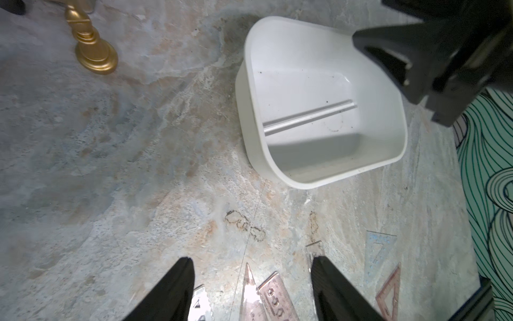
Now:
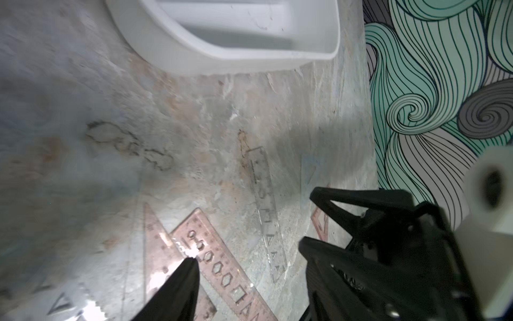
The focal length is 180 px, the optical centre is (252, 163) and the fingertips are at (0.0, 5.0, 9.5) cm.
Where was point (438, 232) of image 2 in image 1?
out of view
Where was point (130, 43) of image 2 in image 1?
[251, 163]
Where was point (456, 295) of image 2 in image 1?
out of view
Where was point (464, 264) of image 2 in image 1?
out of view
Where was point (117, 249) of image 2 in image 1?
[229, 292]
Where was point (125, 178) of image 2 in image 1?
[239, 245]
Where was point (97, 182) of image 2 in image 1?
[226, 247]
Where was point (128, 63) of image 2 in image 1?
[249, 174]
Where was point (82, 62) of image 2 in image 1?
[229, 178]
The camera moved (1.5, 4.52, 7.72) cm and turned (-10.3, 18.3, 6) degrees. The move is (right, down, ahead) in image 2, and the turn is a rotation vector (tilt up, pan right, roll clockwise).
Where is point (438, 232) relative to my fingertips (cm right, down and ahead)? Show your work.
Match in image 1: out of view, so can't triangulate
Depth by eye ≈ 13.8 cm
Right of the camera ≈ 14.3 cm
Down from the camera ≈ 4.9 cm
From the fingertips = (right, down, depth) - fingertips = (14.3, 4.9, 13.8) - (0.0, 5.0, 9.5) = (14.3, -0.1, 4.3) cm
Between the fingers? no
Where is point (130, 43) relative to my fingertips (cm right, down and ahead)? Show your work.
Match in image 1: (251, 163)
Lens distortion: small, but non-square pixels can throw off triangulation
Depth by eye ≈ 12.2 cm
Right of the camera ≈ -8.3 cm
Down from the camera ≈ -7.6 cm
From the fingertips = (right, down, depth) - fingertips = (-8.3, -7.6, 12.2) - (0.0, 5.0, 9.5) = (-8.3, -12.6, 2.7) cm
Between the fingers? no
